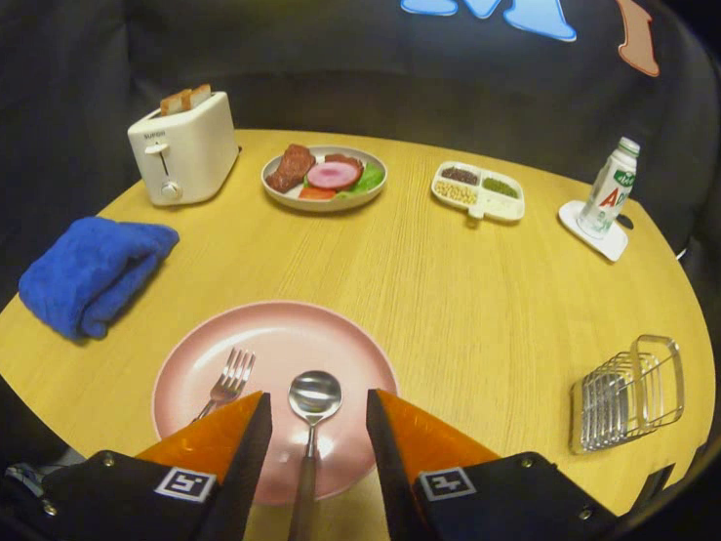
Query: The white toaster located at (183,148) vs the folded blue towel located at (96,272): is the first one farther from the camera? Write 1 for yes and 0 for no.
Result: 1
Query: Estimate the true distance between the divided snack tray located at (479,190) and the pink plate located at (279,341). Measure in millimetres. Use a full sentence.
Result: The distance separating the divided snack tray located at (479,190) and the pink plate located at (279,341) is roughly 423 millimetres.
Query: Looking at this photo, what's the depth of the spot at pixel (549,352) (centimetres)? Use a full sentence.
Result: The camera sees the spot at pixel (549,352) at a depth of 29.5 centimetres.
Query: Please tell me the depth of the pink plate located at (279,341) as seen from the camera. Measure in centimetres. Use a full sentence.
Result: From where the picture was taken, the pink plate located at (279,341) is about 28.6 centimetres away.
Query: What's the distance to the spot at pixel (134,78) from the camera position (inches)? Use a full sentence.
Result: The estimated depth of the spot at pixel (134,78) from the camera is 20.6 inches.
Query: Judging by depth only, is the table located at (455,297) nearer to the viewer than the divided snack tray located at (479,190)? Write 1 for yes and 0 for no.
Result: 1
